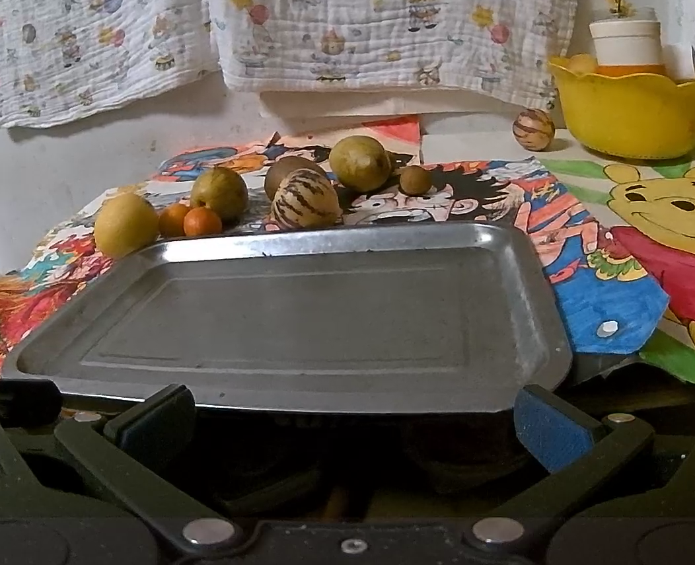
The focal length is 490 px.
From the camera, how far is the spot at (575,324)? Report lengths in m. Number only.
0.214
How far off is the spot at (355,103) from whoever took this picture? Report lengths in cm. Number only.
63.1
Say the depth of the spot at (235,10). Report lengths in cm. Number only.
53.7
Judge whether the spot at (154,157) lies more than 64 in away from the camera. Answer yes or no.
No
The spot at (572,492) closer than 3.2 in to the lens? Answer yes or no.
Yes
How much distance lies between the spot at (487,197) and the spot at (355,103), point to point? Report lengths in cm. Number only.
28.9
